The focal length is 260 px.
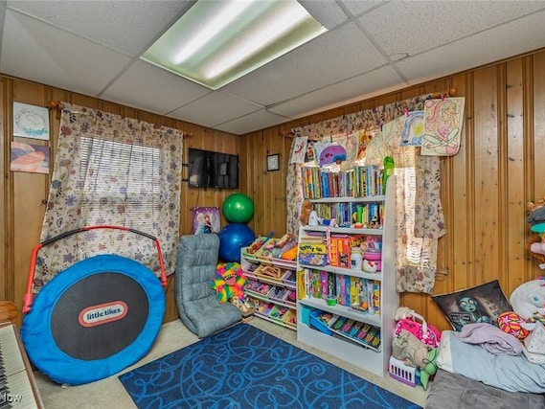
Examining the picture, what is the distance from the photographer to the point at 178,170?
3039 mm

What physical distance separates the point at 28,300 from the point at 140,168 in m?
1.42

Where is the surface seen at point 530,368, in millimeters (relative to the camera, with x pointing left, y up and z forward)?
(-1554, -987, 1565)

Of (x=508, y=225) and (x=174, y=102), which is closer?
(x=508, y=225)

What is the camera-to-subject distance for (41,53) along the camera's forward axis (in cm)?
177

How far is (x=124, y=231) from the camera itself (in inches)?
105

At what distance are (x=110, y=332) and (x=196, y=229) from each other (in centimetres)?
136

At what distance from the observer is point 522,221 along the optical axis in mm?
1841

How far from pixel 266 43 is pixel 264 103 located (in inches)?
39.2

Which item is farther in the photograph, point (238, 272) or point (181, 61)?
point (238, 272)

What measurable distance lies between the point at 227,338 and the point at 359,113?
2.60m

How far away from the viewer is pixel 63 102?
7.62ft

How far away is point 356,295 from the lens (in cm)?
230

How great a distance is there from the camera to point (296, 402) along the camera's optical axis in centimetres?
181

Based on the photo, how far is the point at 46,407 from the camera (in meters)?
1.79

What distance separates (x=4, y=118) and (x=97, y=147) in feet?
2.06

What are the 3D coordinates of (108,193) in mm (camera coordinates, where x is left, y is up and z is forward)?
(1596, 104, 2568)

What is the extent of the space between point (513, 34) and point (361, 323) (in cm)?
238

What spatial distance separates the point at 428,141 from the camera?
2.15 meters

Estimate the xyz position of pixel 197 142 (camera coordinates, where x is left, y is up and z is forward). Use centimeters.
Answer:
(94, 79, 331)

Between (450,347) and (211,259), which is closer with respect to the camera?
(450,347)

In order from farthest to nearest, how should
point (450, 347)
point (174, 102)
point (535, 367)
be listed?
point (174, 102), point (450, 347), point (535, 367)

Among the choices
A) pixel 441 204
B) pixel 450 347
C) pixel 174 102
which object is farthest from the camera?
pixel 174 102
